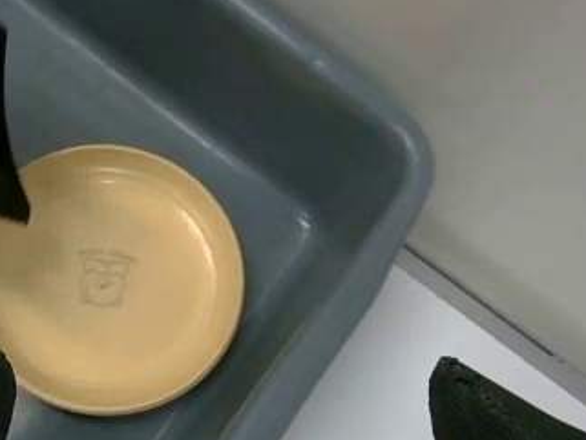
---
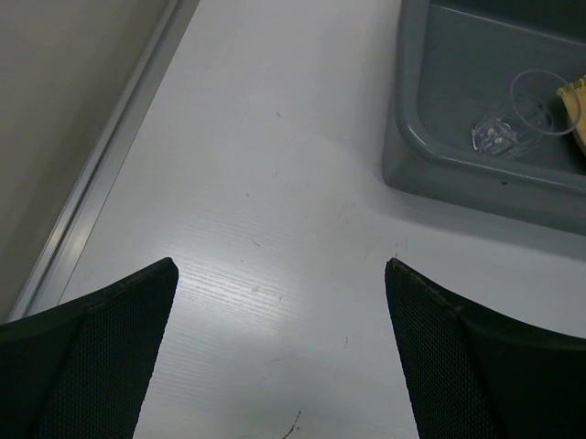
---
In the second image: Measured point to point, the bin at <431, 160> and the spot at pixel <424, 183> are 4.6 inches apart.
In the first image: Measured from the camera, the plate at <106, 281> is 20.9 inches away.
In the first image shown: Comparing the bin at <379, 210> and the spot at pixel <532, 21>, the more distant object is the bin at <379, 210>.
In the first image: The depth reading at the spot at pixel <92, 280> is 20.9 inches.
